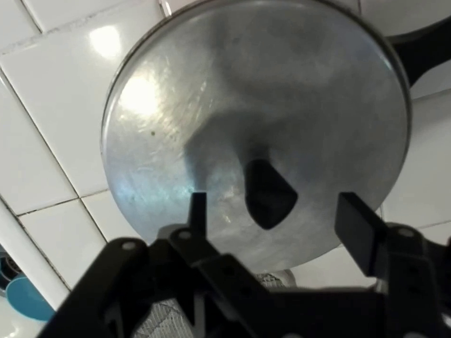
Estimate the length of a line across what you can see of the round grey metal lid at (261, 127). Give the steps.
Real size ≈ 14.6 cm
Edges: (112, 85), (400, 167)
Apparent size = √((400 − 112)² + (167 − 85)²) = 299 px
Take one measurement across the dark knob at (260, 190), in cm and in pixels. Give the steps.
Real size ≈ 2.8 cm
Edges: (244, 173), (285, 217)
Apparent size = √((285 − 244)² + (217 − 173)²) = 60 px
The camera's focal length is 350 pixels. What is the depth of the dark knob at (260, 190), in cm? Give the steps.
Distance from the camera = focal length × real size / apparent size = 350 × 2.8 / 60 = 16.3 cm
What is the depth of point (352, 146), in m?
0.17
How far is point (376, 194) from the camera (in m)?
0.18
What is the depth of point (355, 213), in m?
0.14
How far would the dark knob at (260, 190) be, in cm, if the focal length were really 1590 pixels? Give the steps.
Distance from the camera = focal length × real size / apparent size = 1590 × 2.8 / 60 = 74.2 cm
